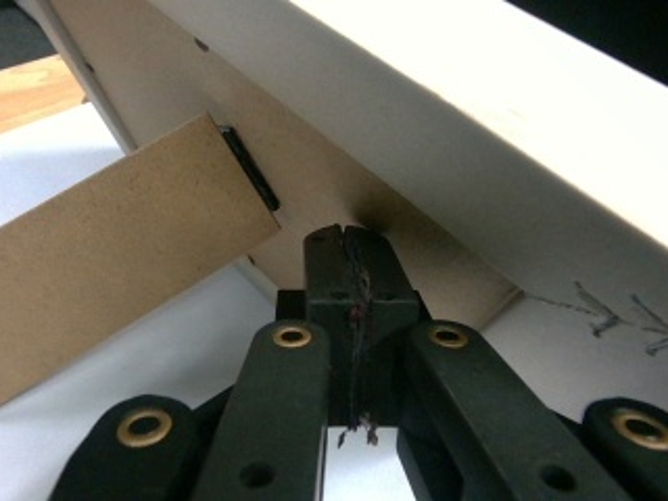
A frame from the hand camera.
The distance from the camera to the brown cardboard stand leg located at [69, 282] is 0.155 m.
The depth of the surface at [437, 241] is 0.097 m.
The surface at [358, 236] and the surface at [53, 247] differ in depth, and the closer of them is the surface at [358, 236].
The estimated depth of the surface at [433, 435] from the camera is 0.072 m.
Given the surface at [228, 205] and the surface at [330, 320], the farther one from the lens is the surface at [228, 205].
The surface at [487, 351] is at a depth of 0.074 m.
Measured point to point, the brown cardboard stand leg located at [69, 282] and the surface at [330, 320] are 0.118 m apart.
